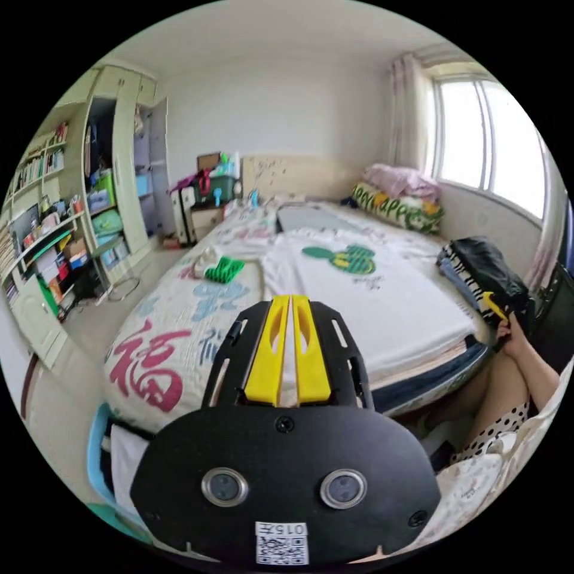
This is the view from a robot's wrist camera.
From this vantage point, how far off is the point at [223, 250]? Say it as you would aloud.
ninety centimetres

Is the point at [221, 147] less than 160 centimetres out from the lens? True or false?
false

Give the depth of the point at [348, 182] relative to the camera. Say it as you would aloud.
two hundred sixty-three centimetres

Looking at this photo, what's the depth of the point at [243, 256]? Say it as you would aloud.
eighty-three centimetres

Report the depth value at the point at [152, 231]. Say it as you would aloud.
two hundred sixty-four centimetres

